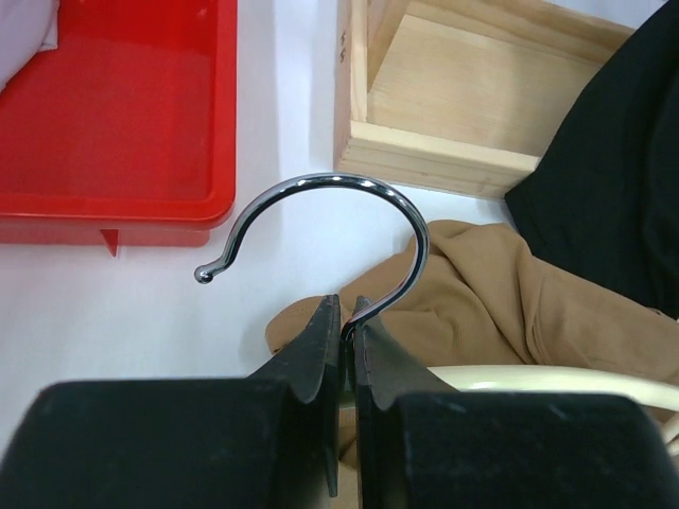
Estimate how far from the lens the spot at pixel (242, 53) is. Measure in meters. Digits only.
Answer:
0.377
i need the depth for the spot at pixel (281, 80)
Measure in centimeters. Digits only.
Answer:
37.7
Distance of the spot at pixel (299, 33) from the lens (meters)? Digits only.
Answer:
0.406
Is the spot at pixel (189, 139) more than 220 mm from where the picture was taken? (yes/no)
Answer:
yes
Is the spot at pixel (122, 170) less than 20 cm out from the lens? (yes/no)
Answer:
no
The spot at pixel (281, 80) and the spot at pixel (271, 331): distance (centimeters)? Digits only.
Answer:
23.6
